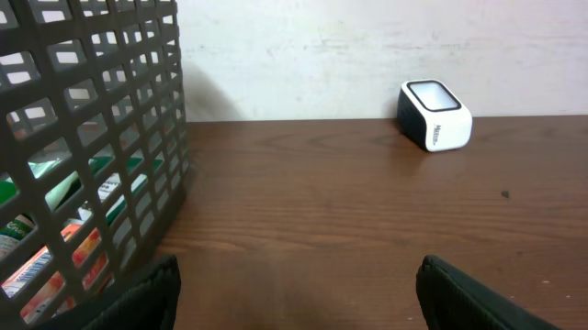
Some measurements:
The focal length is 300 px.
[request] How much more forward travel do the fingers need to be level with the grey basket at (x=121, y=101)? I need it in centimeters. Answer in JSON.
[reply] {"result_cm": 16.1}
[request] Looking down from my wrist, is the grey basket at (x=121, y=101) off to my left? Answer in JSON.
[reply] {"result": true}
